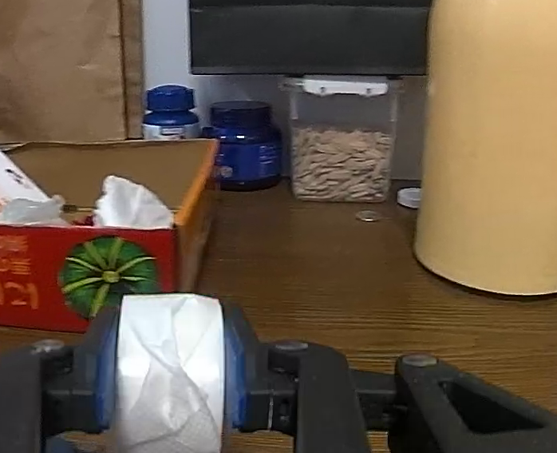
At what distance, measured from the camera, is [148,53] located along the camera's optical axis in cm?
66.2

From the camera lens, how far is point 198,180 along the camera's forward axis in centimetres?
39.9

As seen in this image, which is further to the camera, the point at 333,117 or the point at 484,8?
the point at 333,117

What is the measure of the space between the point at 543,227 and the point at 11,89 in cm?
56.1

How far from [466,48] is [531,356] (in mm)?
200

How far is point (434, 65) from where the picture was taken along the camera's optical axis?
408 millimetres

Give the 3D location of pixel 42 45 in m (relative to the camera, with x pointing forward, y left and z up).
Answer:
(0.590, 0.255, 0.197)

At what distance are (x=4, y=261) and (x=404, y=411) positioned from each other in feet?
0.96

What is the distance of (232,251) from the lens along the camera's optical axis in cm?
47.4

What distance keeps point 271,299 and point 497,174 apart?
0.569ft

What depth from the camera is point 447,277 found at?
41.9 cm

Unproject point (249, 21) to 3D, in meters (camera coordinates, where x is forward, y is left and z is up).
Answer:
(0.530, 0.024, 0.189)

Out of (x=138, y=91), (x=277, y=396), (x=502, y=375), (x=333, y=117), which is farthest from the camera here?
(x=138, y=91)

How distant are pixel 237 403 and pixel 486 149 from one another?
1.054 ft

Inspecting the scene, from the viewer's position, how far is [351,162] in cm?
57.8

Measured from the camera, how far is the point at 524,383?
11.93 inches

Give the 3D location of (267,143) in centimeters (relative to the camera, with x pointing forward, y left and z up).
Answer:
(61.6, 1.1, 8.6)

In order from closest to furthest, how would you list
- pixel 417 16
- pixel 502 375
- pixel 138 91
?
pixel 502 375 < pixel 417 16 < pixel 138 91

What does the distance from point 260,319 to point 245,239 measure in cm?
14.0

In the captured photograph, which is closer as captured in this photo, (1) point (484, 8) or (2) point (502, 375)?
(2) point (502, 375)

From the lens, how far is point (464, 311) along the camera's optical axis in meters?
0.38

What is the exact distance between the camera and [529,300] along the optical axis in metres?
0.40

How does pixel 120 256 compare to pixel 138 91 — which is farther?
pixel 138 91
